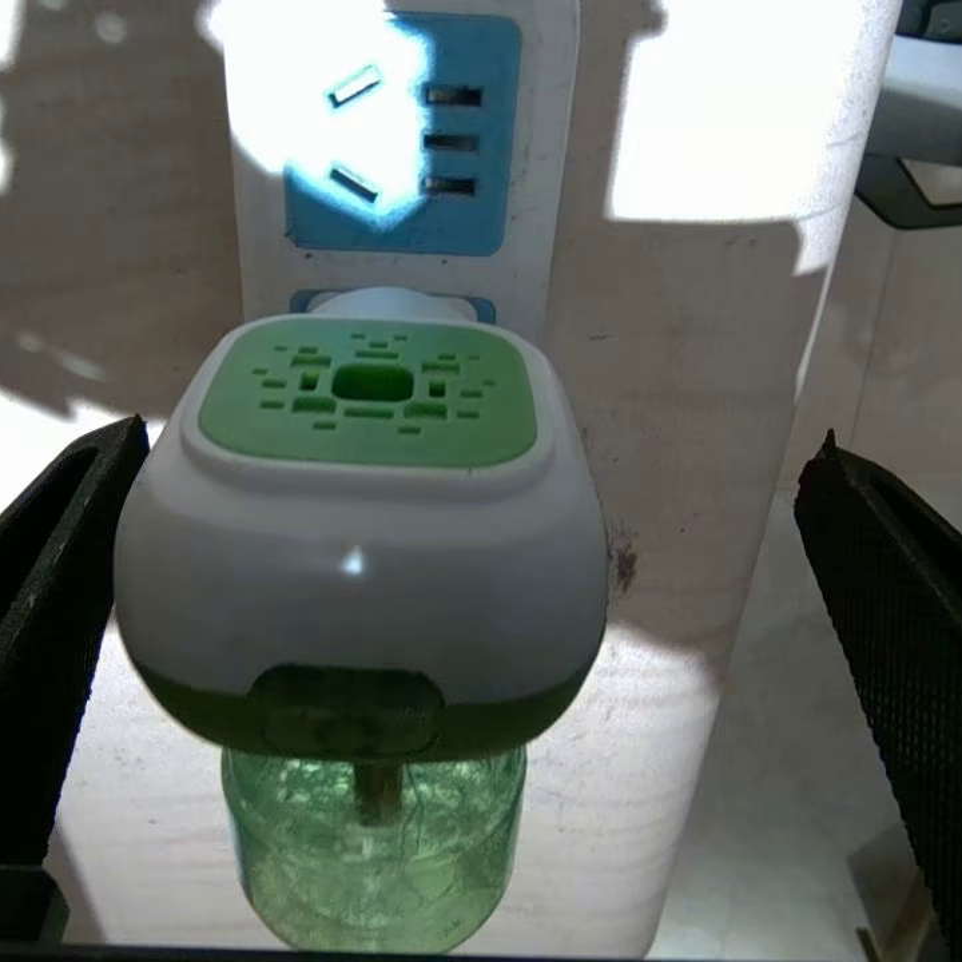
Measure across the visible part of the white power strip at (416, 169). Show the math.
Real size ~ 5.0 cm
Edges: (234, 169), (561, 169)
Apparent size = 561 - 234 = 327 px
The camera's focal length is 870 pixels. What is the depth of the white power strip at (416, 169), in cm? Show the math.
Depth = focal length * real size / apparent size = 870 * 5.0 / 327 = 13.3 cm
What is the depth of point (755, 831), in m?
1.46
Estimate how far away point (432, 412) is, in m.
0.09
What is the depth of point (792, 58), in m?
0.15
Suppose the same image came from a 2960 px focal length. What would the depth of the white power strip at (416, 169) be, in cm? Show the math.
Depth = focal length * real size / apparent size = 2960 * 5.0 / 327 = 45.3 cm
